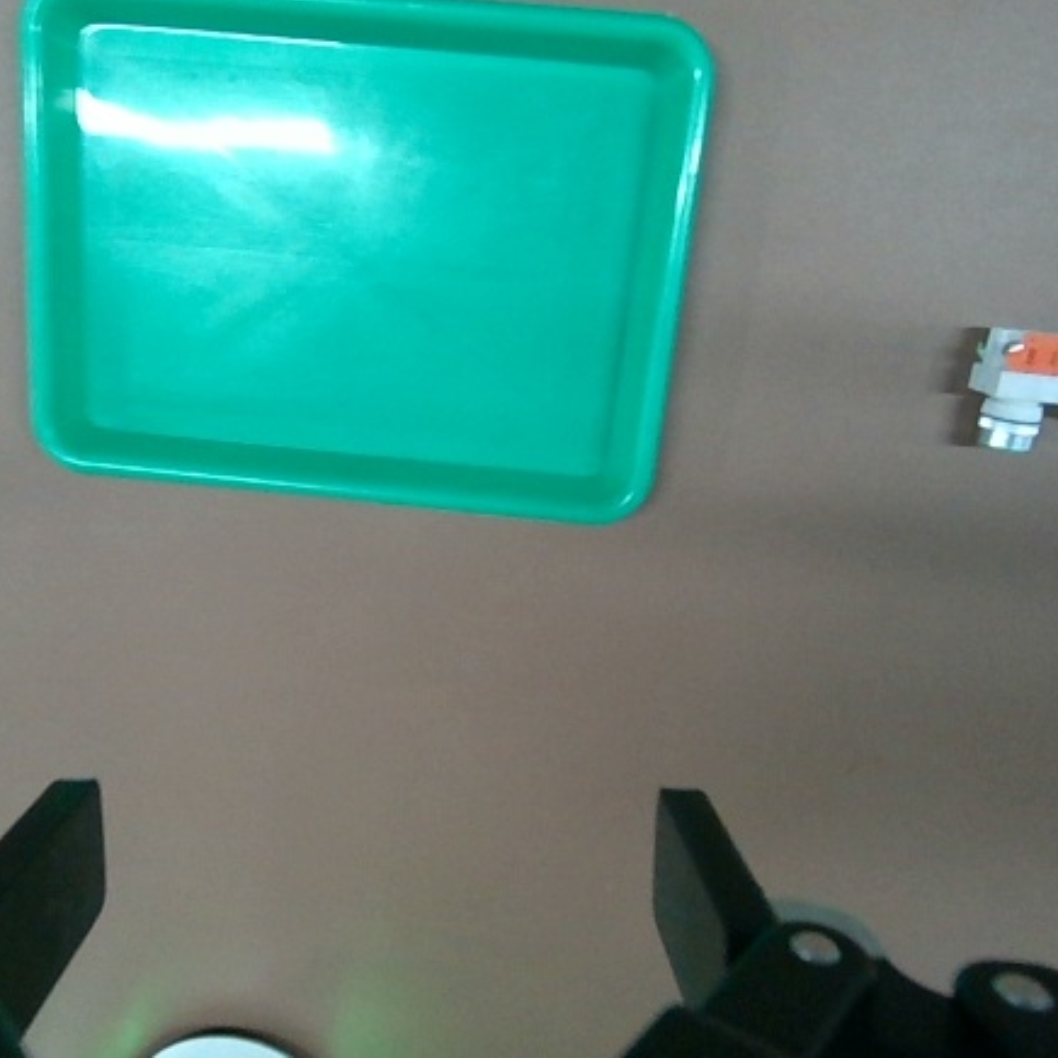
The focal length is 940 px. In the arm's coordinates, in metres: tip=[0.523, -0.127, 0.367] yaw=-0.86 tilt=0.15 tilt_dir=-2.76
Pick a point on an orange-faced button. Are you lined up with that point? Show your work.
Orange-faced button: pixel (1020, 374)
Where the gripper would land: (452, 446)
Offset right in the image: about 0.289 m
Offset up in the image: about 0.041 m
Image right, in the arm's axes = (cos(yaw), sin(yaw)) = (cos(-0.86), sin(-0.86)) = (0.652, -0.758)
Image up, in the arm's axes = (-sin(yaw), cos(yaw)) = (0.758, 0.652)
Move = offset right * image right + offset up * image up = 0.289 * (0.652, -0.758) + 0.041 * (0.758, 0.652) = (0.220, -0.192) m
Target = tip + move = (0.523, -0.127) + (0.220, -0.192) = (0.743, -0.319) m
Distance to move = sqrt(0.220^2 + (-0.192)^2) = 0.292 m
Lined up (within 0.02 m)? 0.292 >= 0.02, so no
